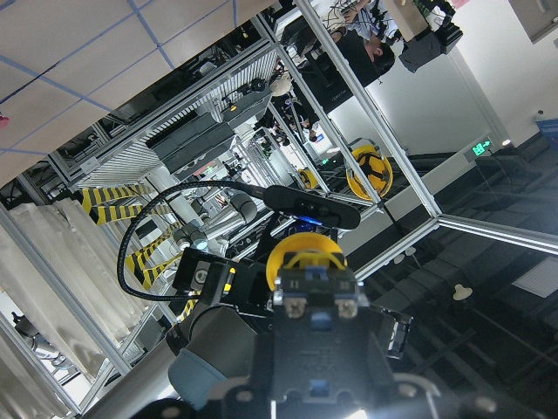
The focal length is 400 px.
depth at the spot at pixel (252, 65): 2.05 m.
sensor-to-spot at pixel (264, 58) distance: 2.05 m.
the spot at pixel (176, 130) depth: 2.06 m.
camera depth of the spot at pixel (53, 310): 2.04 m.
